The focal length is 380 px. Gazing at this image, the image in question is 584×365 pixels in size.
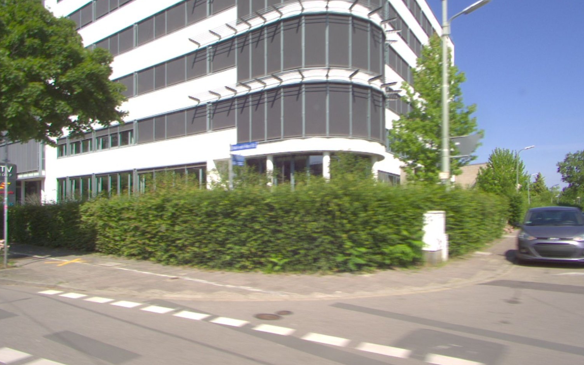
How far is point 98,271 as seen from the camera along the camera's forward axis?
889 cm

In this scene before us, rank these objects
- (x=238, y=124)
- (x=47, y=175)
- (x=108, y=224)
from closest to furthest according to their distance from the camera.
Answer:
1. (x=108, y=224)
2. (x=238, y=124)
3. (x=47, y=175)

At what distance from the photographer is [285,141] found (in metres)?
18.2

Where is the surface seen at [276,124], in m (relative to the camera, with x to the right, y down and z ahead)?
(-0.78, -2.68, 18.48)

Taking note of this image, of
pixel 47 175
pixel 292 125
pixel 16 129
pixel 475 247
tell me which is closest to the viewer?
pixel 16 129

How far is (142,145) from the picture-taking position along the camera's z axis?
24380mm

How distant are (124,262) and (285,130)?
10048 millimetres

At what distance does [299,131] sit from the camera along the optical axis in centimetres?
1805

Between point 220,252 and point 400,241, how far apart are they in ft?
15.2

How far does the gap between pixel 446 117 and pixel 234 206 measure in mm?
11975

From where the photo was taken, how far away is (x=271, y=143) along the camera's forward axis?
1855 centimetres

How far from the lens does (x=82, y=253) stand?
1228cm

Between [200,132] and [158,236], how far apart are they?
487 inches

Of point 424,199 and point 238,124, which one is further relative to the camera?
point 238,124

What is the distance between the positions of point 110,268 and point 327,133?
1158 cm

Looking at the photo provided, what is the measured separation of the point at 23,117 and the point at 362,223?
9887mm

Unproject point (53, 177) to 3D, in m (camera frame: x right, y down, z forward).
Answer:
(-19.82, -0.38, 31.00)

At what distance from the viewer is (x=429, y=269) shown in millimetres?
9478

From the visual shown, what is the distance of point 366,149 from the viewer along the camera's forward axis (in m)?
19.3

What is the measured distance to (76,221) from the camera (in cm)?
1283

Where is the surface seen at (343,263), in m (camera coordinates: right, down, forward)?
(1.24, 1.87, 9.15)

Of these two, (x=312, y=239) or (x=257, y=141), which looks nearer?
(x=312, y=239)

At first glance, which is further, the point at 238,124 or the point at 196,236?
the point at 238,124
